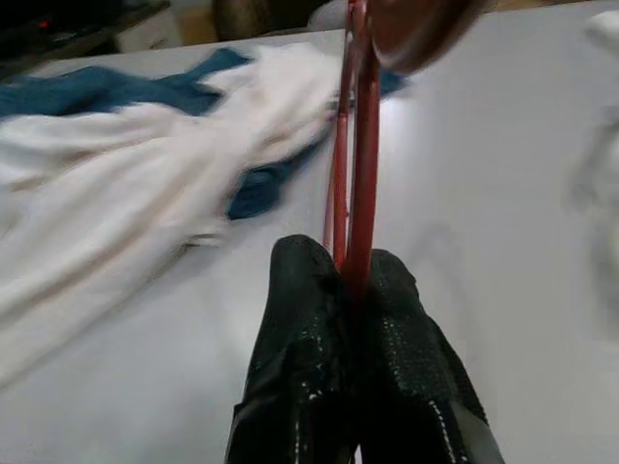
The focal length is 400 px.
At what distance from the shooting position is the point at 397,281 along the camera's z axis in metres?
0.076

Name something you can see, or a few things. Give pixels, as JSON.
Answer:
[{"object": "hanger wire", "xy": [354, 143]}]

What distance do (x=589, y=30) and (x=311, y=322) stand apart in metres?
0.639

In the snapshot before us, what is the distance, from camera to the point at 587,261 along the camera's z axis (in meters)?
0.222

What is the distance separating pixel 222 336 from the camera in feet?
0.690

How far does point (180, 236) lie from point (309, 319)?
0.197 m

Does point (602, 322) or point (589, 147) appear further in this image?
point (589, 147)

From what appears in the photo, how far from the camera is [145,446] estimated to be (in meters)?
0.171

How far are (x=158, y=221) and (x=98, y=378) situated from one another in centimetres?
9.0

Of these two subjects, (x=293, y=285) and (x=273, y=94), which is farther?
(x=273, y=94)

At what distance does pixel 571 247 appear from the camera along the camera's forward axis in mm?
232

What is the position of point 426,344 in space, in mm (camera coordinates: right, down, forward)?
(19, 18, 63)

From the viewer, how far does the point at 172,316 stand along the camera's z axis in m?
0.225

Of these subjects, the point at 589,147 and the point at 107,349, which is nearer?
the point at 107,349

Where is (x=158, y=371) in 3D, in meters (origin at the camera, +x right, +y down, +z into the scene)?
(-0.076, 0.070, 0.198)

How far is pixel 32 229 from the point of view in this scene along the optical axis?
22.2 centimetres

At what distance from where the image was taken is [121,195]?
0.793 feet
